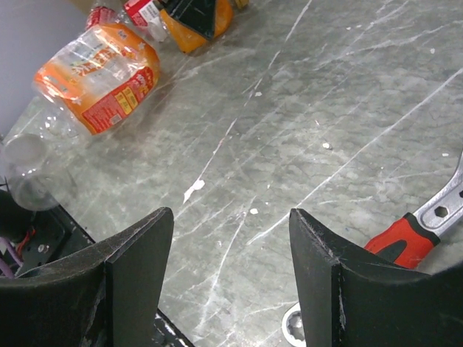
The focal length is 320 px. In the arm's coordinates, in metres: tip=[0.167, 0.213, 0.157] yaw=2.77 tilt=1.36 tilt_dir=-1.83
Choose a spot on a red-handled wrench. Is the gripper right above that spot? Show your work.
Red-handled wrench: pixel (455, 203)
Spot straight below the gripper: (319, 268)
Offset right in the picture ≈ 0.107 m
Offset up in the picture ≈ 0.035 m
Picture right, in the arm's axes = (cos(yaw), sin(yaw)) = (cos(2.77), sin(2.77)) = (-0.932, 0.363)
Picture up, in the arm's axes = (-sin(yaw), cos(yaw)) = (-0.363, -0.932)
Move = offset right × picture right + offset up × picture up = 0.107 × (-0.932, 0.363) + 0.035 × (-0.363, -0.932) = (-0.112, 0.006) m
Goal = tip + move = (0.167, 0.213) + (-0.112, 0.006) = (0.055, 0.219) m
Length of the move = √((-0.112)² + 0.006²) = 0.112 m
Lined up (within 0.02 m)? 0.112 ≥ 0.02, so no
